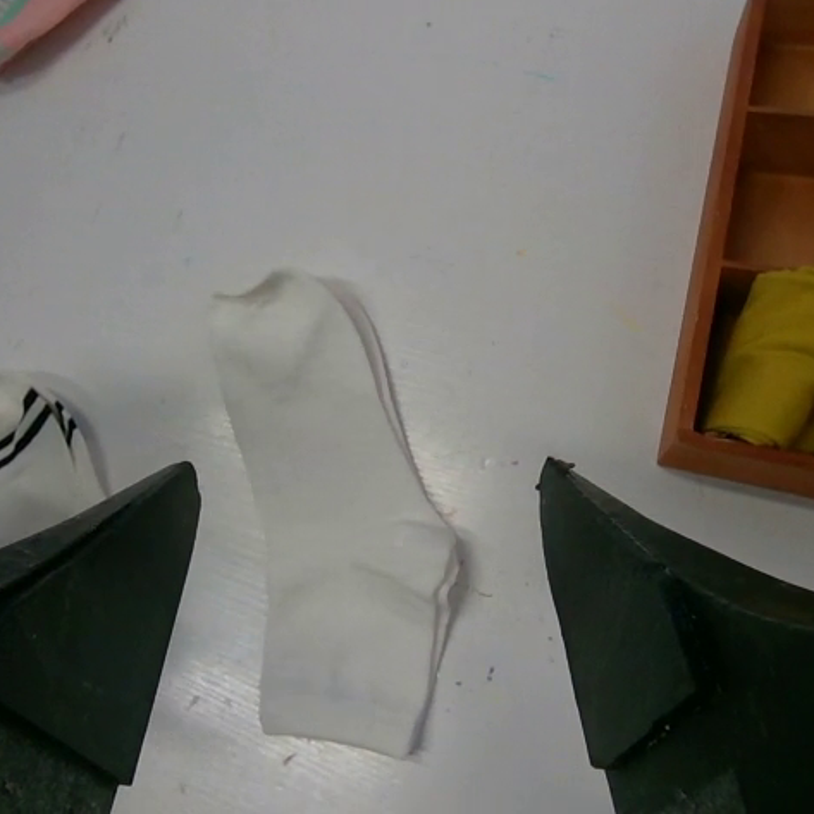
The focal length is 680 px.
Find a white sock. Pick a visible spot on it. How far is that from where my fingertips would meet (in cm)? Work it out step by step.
Where the fingertips would meet: pixel (365, 481), depth: about 14.9 cm
White sock: pixel (362, 551), depth: about 35.1 cm
Ahead = object depth - fingertip depth = 35.1 - 14.9 = 20.2 cm
Right of the fingertips: about -0.9 cm
Down from the fingertips: about 6.1 cm
Distance = sqrt(ahead^2 + right^2 + down^2) = sqrt(20.2^2 + (-0.9)^2 + 6.1^2) = 21.1 cm
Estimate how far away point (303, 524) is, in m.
0.36
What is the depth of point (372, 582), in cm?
34.5
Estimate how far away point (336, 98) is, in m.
0.44
